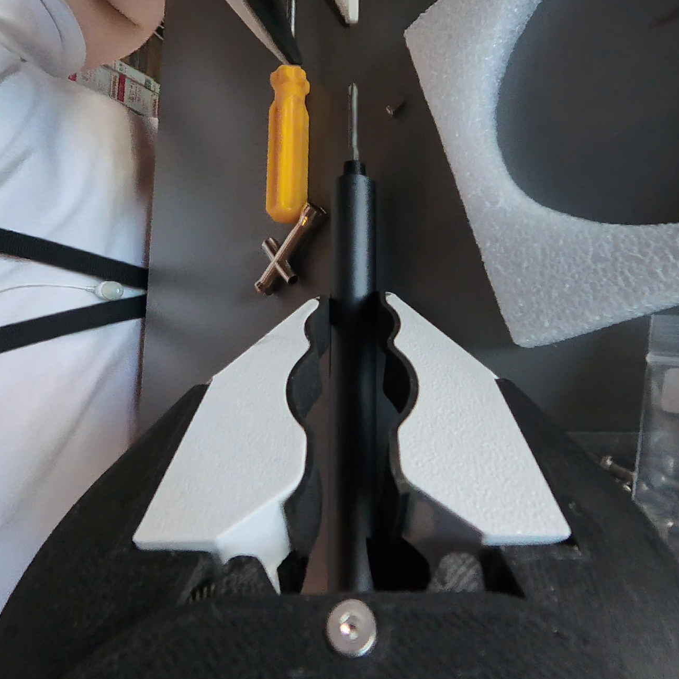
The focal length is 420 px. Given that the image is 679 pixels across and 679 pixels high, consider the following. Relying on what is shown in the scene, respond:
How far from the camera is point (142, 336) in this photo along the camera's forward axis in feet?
0.948

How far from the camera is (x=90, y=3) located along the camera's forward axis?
326 mm

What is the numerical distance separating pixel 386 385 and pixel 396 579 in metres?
0.070

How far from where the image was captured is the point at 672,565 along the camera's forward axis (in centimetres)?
5.8

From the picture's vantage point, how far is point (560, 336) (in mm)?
105

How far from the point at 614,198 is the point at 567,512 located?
87mm

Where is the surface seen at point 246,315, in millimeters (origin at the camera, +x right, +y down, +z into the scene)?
(-45, -11, 210)

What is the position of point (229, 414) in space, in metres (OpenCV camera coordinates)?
(-0.022, 0.016, 0.088)

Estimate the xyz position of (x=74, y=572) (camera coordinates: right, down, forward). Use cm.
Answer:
(-3.7, 3.3, 6.2)

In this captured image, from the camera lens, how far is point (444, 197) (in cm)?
14.3

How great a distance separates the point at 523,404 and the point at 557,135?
0.085 metres

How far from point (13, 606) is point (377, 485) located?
3.91 inches

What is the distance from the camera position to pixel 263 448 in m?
0.080

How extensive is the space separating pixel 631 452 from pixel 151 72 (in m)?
3.214

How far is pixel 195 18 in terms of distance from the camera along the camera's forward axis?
0.901ft

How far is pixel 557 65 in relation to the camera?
0.122m

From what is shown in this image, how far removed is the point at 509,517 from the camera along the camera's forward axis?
6.6 centimetres
